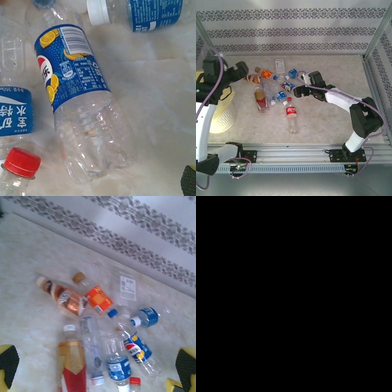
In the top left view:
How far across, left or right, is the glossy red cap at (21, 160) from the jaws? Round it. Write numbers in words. Left by two inches
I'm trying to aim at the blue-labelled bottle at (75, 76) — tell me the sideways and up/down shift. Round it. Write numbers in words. Left by zero inches, up by one inch
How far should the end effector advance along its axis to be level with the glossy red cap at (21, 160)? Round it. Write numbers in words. Two inches
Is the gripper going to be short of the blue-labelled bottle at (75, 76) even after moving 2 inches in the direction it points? Yes
